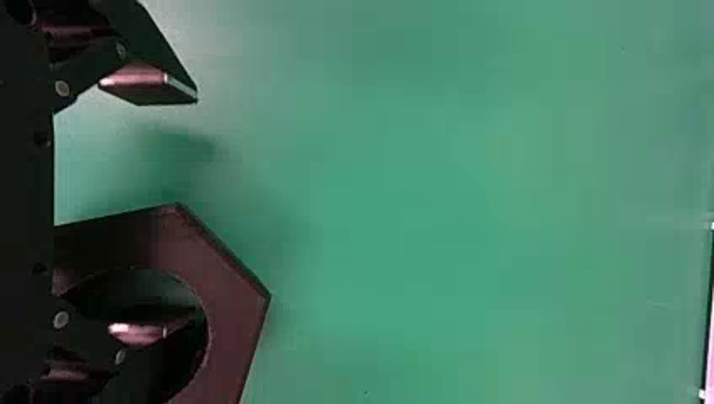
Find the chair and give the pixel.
I don't see a chair.
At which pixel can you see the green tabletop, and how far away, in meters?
column 438, row 219, 0.23 metres
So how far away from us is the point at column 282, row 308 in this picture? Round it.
0.19 metres
